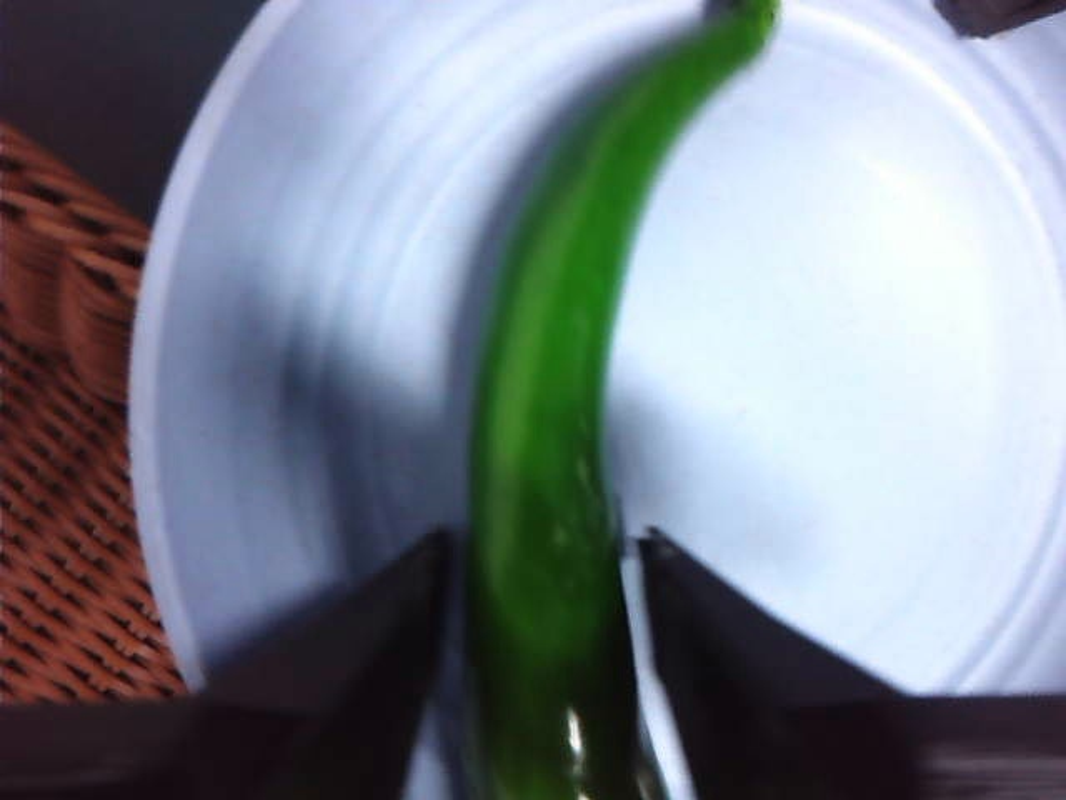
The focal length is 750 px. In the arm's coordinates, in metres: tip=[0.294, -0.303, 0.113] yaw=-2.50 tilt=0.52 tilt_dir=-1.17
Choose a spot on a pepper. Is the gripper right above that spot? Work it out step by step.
Pepper: at (550, 485)
Where the gripper would land: (545, 554)
Error right in the image: about -0.001 m
Error up in the image: about 0.012 m
Image right, in the arm's axes = (cos(yaw), sin(yaw)) = (cos(-2.50), sin(-2.50)) = (-0.801, -0.598)
Image up, in the arm's axes = (-sin(yaw), cos(yaw)) = (0.598, -0.801)
Move = error right * image right + error up * image up = -0.001 * (-0.801, -0.598) + 0.012 * (0.598, -0.801) = (0.008, -0.009) m
Target = tip + move = (0.294, -0.303) + (0.008, -0.009) = (0.302, -0.312) m
Distance to move = sqrt(0.008^2 + (-0.009)^2) = 0.012 m
Lined up (within 0.02 m)? 0.012 < 0.02, so yes
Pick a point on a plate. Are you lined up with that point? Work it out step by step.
Plate: at (835, 417)
Where the gripper would land: (545, 554)
Error right in the image: about 0.079 m
Error up in the image: about 0.031 m
Image right, in the arm's axes = (cos(yaw), sin(yaw)) = (cos(-2.50), sin(-2.50)) = (-0.801, -0.598)
Image up, in the arm's axes = (-sin(yaw), cos(yaw)) = (0.598, -0.801)
Move = error right * image right + error up * image up = 0.079 * (-0.801, -0.598) + 0.031 * (0.598, -0.801) = (-0.045, -0.072) m
Target = tip + move = (0.294, -0.303) + (-0.045, -0.072) = (0.249, -0.375) m
Distance to move = sqrt((-0.045)^2 + (-0.072)^2) = 0.085 m
Lined up (within 0.02 m)? 0.085 >= 0.02, so no
